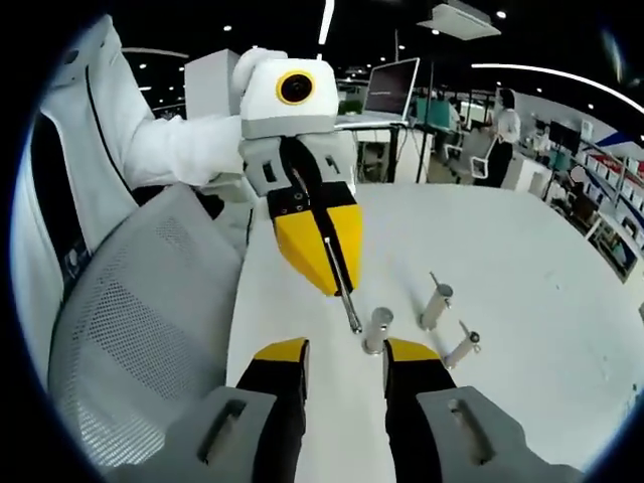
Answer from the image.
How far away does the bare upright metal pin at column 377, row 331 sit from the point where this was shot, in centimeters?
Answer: 18.0 centimeters
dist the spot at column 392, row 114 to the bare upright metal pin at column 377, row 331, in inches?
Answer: 27.6 inches
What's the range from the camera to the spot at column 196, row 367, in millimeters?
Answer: 188 millimeters
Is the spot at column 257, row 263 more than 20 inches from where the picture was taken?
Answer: No
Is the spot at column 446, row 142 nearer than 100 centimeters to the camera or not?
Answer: No
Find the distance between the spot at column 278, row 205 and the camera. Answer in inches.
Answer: 4.6 inches
